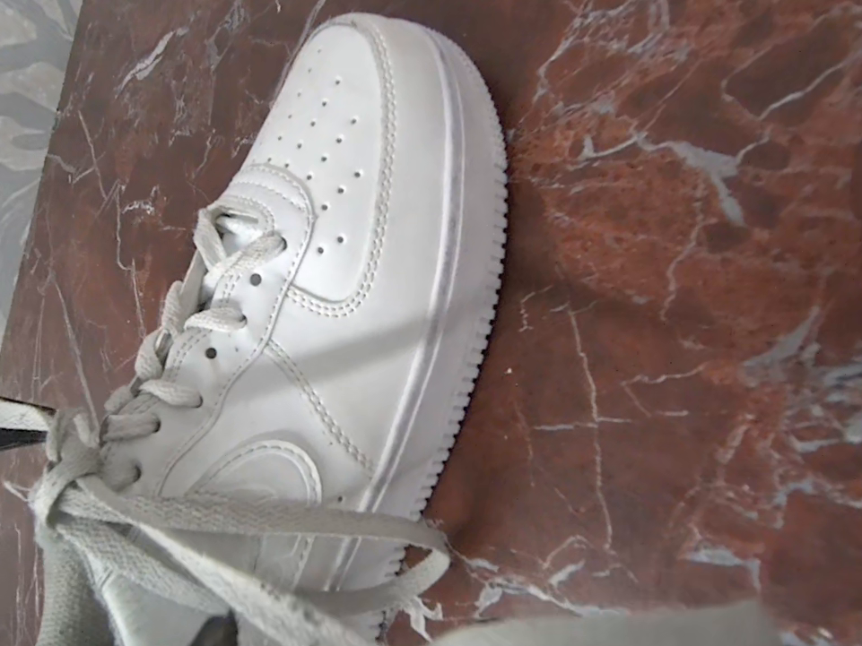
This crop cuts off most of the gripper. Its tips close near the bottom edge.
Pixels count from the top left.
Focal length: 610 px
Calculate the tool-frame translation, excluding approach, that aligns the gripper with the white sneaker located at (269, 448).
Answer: 0.8 inches to the left, then 1.3 inches down
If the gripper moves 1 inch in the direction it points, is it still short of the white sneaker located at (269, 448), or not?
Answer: Yep
